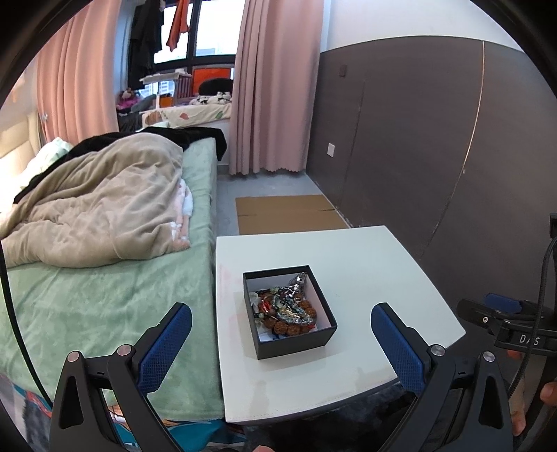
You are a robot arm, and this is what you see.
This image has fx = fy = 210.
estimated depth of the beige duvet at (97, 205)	0.40 m
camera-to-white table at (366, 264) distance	0.42 m
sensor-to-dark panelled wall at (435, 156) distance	0.62 m
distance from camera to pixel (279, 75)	1.26 m
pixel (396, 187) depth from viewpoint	0.88 m
